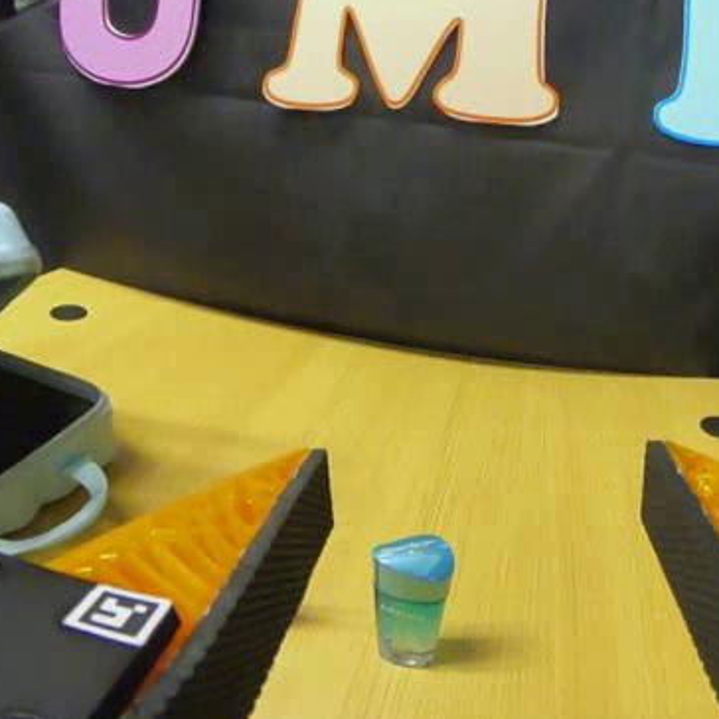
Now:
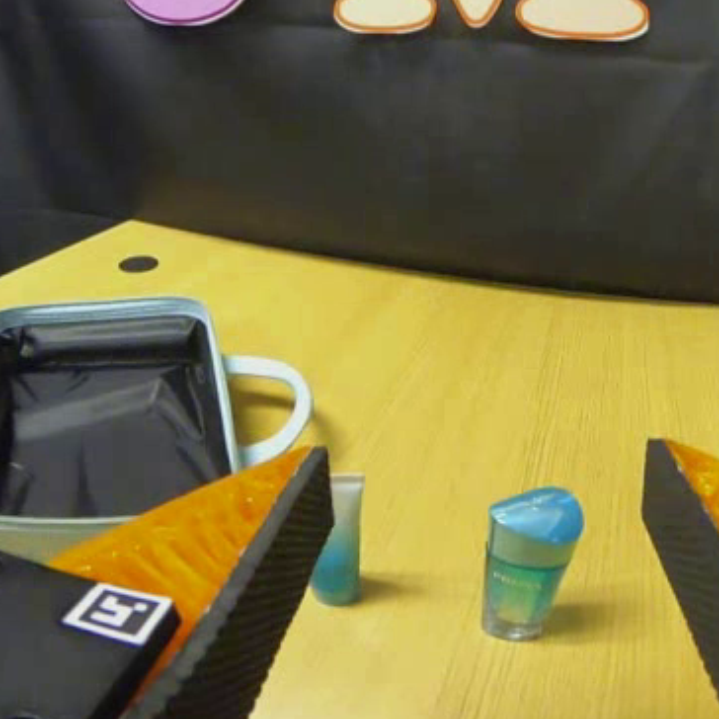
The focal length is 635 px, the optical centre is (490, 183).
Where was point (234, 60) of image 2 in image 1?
[167, 125]
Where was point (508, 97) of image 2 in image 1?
[423, 175]
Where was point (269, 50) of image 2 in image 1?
[201, 118]
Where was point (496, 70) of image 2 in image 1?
[412, 149]
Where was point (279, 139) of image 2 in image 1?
[206, 203]
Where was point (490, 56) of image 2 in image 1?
[407, 136]
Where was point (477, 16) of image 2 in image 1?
[396, 98]
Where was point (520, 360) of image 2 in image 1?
[424, 422]
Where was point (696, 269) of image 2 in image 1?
[596, 339]
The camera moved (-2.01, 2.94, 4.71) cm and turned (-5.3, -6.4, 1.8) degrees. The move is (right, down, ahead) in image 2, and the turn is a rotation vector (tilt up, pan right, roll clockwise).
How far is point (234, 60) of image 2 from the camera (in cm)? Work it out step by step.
Match in image 1: (167, 125)
Lens distortion: too large to triangulate
Estimated depth ≈ 75.8 cm
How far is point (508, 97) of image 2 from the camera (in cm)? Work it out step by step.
Match in image 1: (423, 175)
Lens distortion: too large to triangulate
Estimated depth ≈ 72.1 cm
